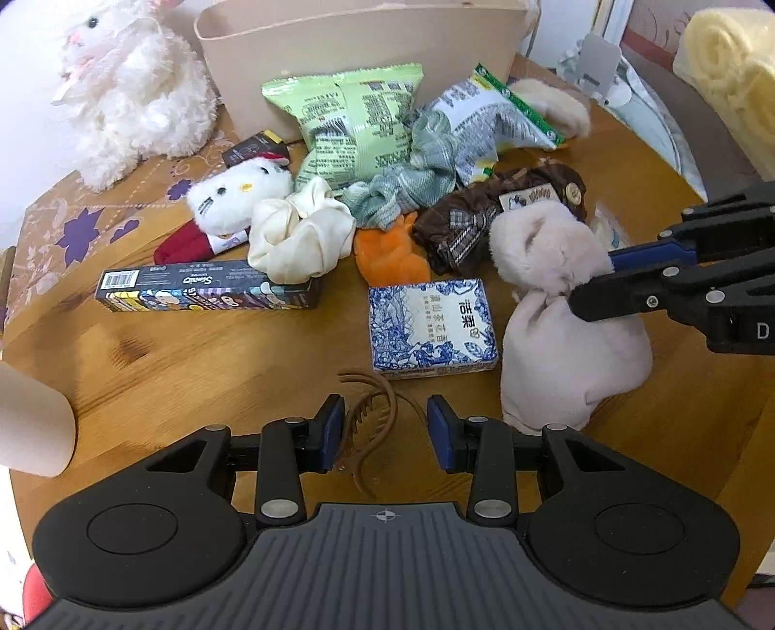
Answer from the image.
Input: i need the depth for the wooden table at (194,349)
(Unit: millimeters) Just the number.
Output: 200
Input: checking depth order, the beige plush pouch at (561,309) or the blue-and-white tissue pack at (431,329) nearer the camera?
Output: beige plush pouch
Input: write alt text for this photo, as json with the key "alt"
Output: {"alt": "two black grippers over a wooden table covered with small boxes, snack bags, scrunchies and plush items"}
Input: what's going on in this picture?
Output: a black robot gripper is reaching around a brown clip on a wooden table scattered with snack bags, boxes, scrunchies and soft toys, while another gripper on the right holds a pale plush item.
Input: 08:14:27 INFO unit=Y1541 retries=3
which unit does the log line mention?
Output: the log line mentions unit Y1541.
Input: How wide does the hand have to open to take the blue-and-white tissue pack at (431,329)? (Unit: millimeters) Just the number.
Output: 63
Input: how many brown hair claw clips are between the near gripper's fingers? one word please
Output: one
